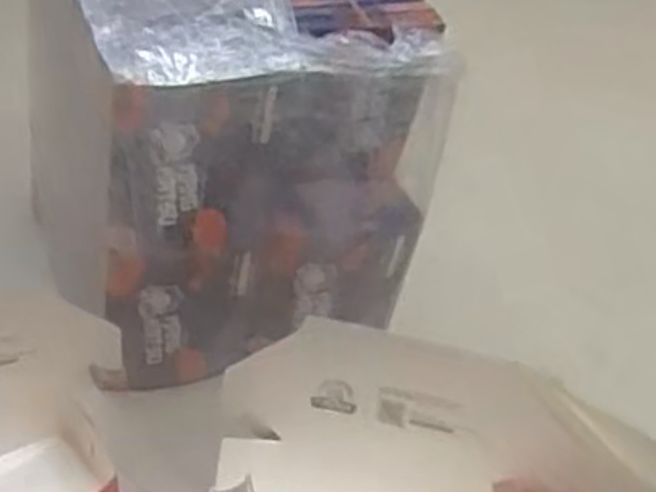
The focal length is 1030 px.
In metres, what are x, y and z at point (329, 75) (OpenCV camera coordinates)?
(-0.001, -0.143, 0.888)

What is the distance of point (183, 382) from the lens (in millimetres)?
1043

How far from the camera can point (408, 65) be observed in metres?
0.90

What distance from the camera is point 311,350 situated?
33.48 inches

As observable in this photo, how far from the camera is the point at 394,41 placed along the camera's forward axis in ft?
2.96

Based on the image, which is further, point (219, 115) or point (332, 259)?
point (332, 259)

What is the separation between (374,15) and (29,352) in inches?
17.42

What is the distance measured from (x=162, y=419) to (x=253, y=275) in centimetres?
18.7

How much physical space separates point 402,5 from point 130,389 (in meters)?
0.46

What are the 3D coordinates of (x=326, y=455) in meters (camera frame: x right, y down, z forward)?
(-0.002, 0.182, 0.893)

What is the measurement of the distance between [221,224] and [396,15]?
0.25 m

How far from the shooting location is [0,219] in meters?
1.40

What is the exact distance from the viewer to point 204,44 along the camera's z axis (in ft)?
2.90

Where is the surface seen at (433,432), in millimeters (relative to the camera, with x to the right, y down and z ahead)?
(87, 157, 877)

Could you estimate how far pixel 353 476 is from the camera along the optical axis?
35.34 inches

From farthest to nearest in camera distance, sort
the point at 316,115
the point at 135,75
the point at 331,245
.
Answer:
1. the point at 331,245
2. the point at 316,115
3. the point at 135,75

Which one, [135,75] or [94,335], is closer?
[135,75]

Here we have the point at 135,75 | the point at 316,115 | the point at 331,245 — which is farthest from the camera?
the point at 331,245

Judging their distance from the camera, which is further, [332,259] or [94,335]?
[332,259]

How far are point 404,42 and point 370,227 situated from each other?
0.20 meters

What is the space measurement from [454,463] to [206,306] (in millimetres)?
284

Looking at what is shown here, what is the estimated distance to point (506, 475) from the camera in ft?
2.88

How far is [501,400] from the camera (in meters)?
0.85
